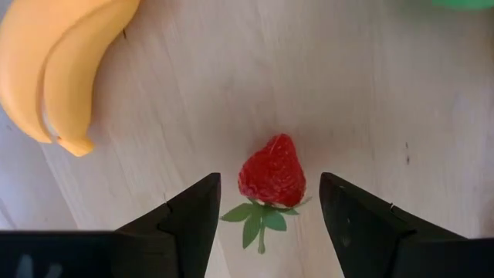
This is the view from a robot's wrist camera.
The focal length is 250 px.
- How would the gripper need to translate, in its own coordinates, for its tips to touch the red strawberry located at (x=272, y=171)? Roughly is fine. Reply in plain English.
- 0 centimeters to the left, 1 centimeter up and 0 centimeters back from the fingertips.
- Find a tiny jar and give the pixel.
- I can't answer that: there isn't a tiny jar in the photo.
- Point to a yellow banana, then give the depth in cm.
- (x=54, y=69), 10 centimeters
